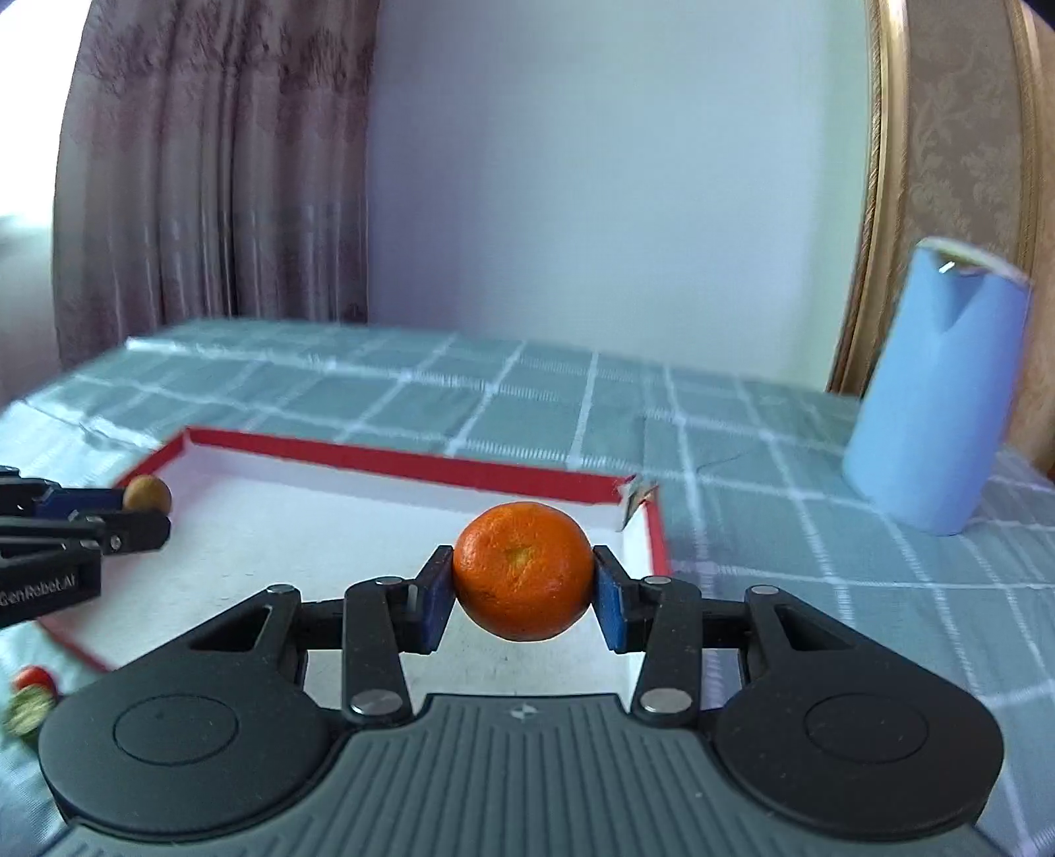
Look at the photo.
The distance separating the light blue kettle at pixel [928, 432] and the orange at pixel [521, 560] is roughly 37cm.
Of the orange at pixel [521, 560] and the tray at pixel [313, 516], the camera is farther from the tray.
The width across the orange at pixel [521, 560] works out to 4cm.
